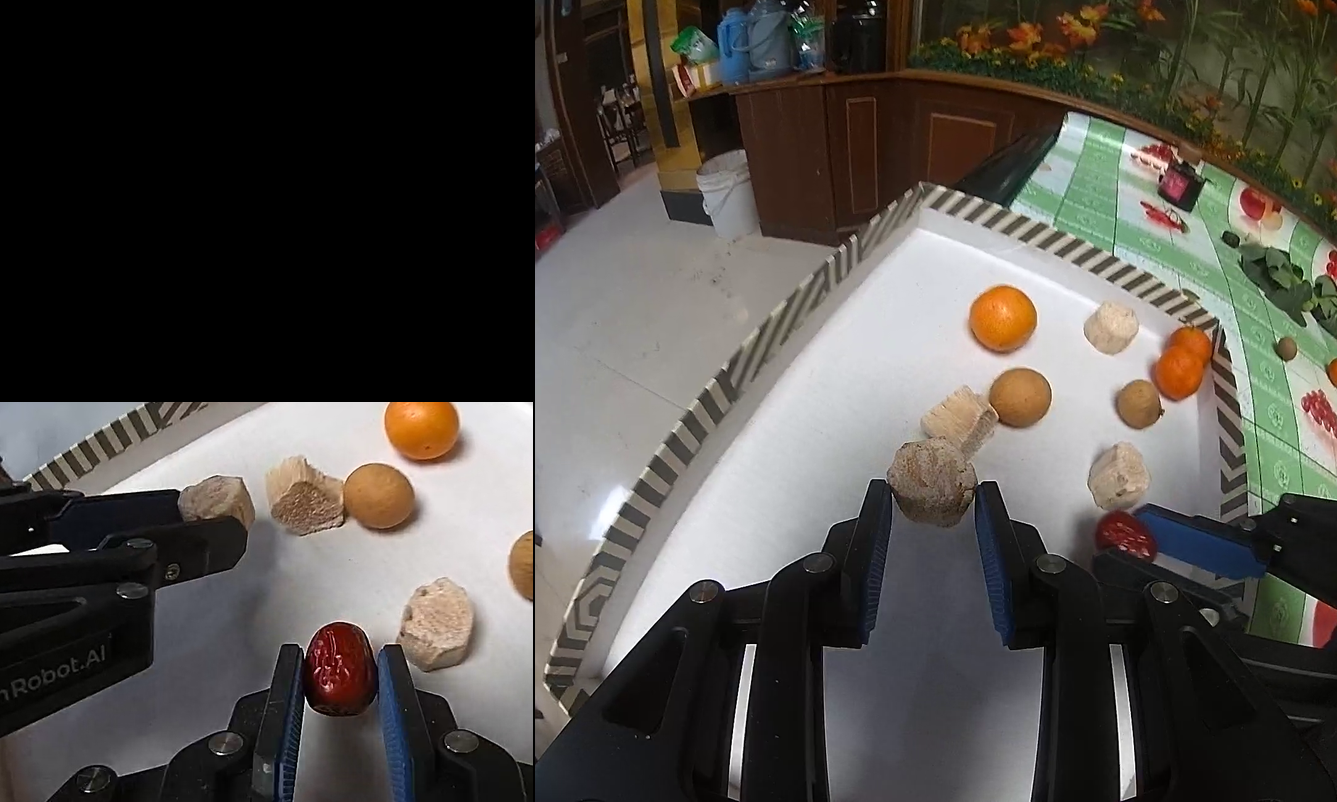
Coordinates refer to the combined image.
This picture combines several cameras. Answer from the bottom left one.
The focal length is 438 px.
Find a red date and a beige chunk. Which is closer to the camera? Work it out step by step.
Red date: at (340, 669), depth ≈ 11.6 cm
Beige chunk: at (437, 623), depth ≈ 13.6 cm
Comparison: 11.6 < 13.6
Closer: red date
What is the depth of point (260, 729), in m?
0.085
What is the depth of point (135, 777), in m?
0.072
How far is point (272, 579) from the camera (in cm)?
17.7
